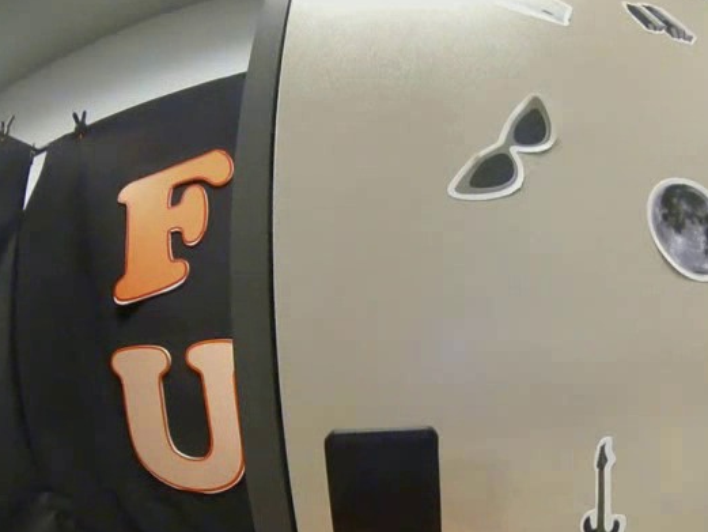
### What is the distance between the camera and the spot at pixel (411,36), in mm?
186 mm

### Is the pale shoe cabinet door at pixel (568,310) less than 70 mm away from where the picture was taken? (Y/N)
N

### Which one is more distant from the lens: the spot at pixel (94,195) or the spot at pixel (374,464)?
the spot at pixel (94,195)

### Estimate the real-world distance between the pale shoe cabinet door at pixel (568,310) and the spot at pixel (374,464). In mm, please.
88 mm

### Depth of the spot at pixel (642,501) from the viewer, in mm?
115 mm

### I'd like to know the distance between the spot at pixel (411,36) and the spot at pixel (552,187). In mm, please.
110 mm

### Has the spot at pixel (552,187) got more than 80 mm of space between it and the camera? (Y/N)
Y

### Let me know whether the spot at pixel (508,90) is farther from the camera than 100 mm. (Y/N)
Y

